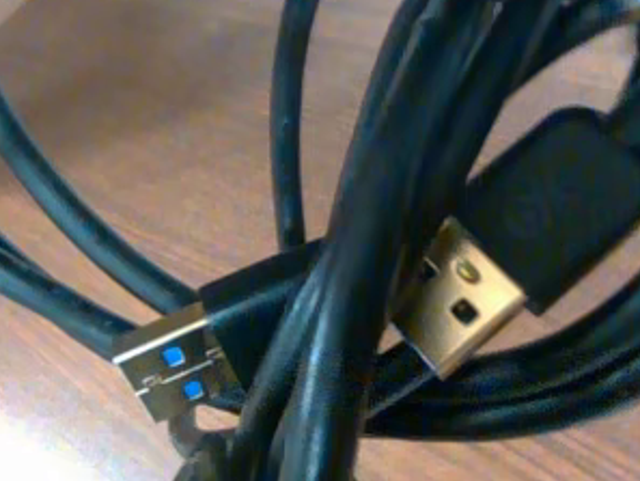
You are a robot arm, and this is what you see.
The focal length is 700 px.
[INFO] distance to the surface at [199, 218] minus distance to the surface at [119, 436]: 3.8 in
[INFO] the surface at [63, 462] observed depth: 19.1 in
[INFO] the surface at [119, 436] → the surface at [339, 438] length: 17.6 in
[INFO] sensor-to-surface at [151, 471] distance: 18.0 in
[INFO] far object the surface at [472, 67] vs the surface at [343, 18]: the surface at [343, 18]
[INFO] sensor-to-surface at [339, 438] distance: 2.9 in
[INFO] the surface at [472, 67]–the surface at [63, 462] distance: 18.8 in
